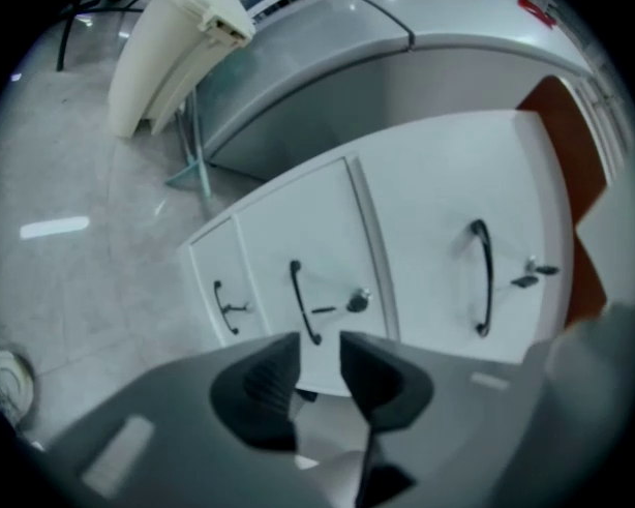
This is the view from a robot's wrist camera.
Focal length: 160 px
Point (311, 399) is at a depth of 23.1 in.
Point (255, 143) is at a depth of 15.9 in.
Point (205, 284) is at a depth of 11.3 in.
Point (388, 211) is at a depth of 5.0 in.
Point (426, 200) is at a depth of 4.5 in.
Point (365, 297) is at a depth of 5.7 in.
